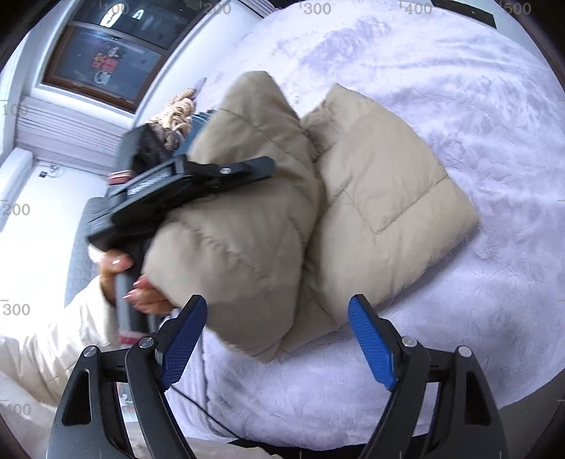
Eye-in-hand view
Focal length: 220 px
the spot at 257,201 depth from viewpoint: 0.162 m.
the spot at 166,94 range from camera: 1.437 m.
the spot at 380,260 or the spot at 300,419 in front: The spot at 380,260.
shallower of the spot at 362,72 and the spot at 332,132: The spot at 332,132.
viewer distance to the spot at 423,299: 0.161 m.
